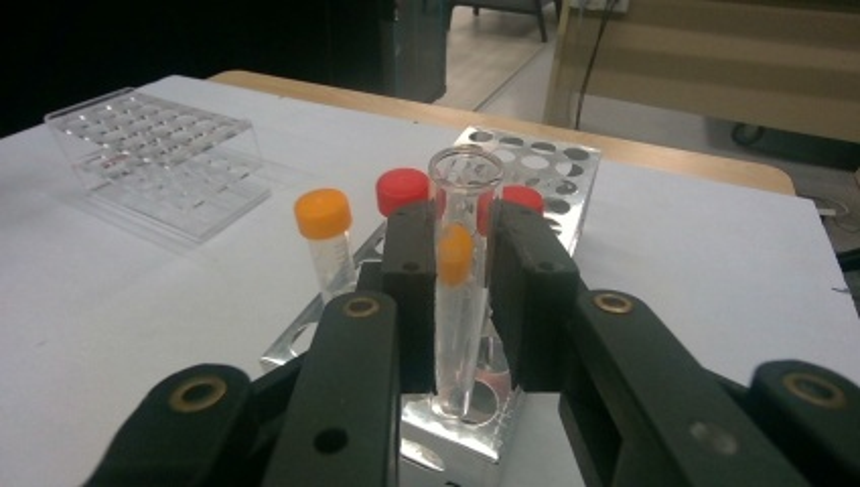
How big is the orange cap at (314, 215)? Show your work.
True span ≈ 1.9 cm
Edges: (296, 219), (347, 208)
Apparent span = sqrt((347 - 296)^2 + (219 - 208)^2) = 52 px
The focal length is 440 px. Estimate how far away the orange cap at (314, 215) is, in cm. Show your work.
Distance from the camera = focal length * true span / apparent span = 440 * 1.9 / 52 = 16.1 cm
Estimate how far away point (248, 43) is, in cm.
116.3
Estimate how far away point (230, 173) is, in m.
0.369
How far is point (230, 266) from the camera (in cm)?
33.0
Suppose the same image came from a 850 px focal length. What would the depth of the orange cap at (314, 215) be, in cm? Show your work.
Distance from the camera = focal length * true span / apparent span = 850 * 1.9 / 52 = 31.1 cm
